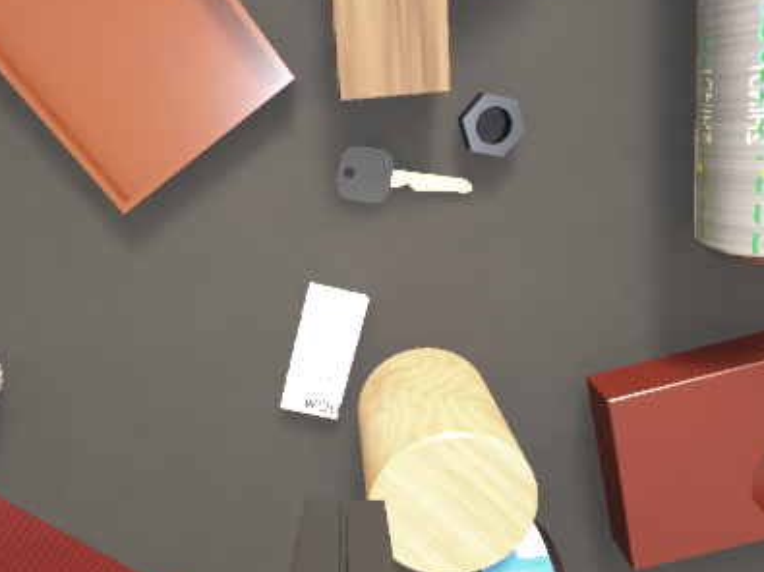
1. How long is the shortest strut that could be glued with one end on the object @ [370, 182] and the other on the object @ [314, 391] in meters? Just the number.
0.034
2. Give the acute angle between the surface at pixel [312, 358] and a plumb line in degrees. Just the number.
90
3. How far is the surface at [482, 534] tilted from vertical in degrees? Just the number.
90
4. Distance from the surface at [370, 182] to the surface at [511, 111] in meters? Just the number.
0.054
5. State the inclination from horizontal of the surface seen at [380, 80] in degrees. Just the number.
0
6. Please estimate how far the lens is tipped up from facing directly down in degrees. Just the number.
17
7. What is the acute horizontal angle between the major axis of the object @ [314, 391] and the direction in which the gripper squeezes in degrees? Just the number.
77
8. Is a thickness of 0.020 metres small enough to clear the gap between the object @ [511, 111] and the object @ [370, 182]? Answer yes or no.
no
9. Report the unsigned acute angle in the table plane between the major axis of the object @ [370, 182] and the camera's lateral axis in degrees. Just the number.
9
